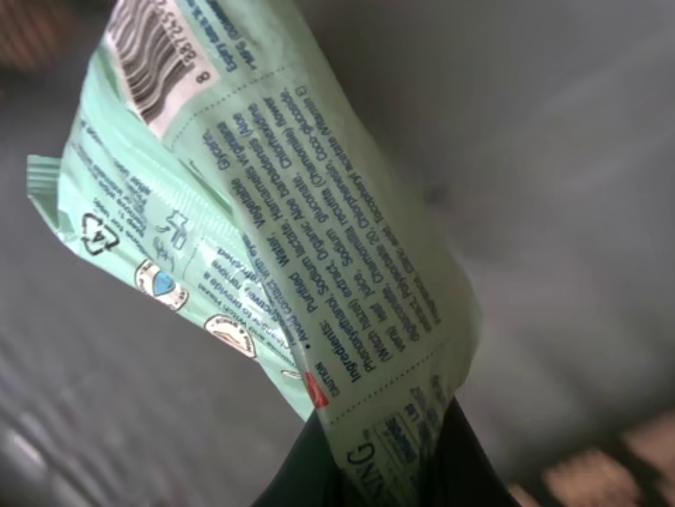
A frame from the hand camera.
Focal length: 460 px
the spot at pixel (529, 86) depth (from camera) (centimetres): 16.8
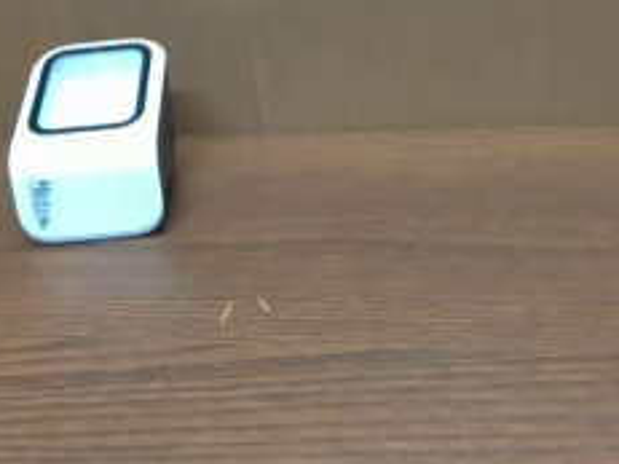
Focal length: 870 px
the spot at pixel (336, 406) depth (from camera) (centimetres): 38.5
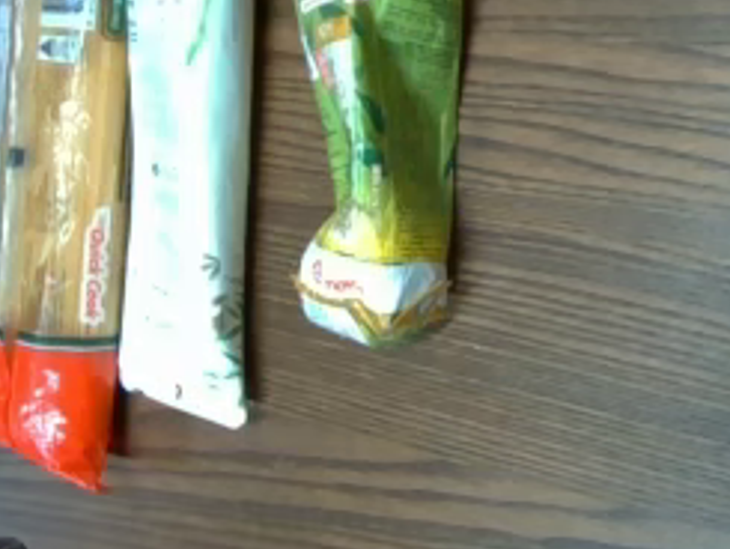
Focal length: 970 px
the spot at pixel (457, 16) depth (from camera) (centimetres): 34.5
